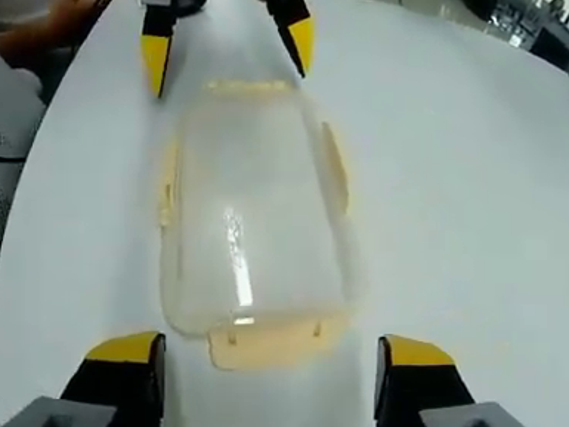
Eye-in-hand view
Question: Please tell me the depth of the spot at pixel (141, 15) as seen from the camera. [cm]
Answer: 29.8 cm.

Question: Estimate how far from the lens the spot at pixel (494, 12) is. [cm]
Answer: It's about 308.3 cm away.

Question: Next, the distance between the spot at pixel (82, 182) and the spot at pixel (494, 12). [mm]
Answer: roughly 5226 mm

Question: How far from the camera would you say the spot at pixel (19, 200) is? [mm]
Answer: Depth: 159 mm.

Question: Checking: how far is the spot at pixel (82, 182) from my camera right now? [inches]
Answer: 6.9 in from the camera.

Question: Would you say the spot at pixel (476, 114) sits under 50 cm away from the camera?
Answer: yes

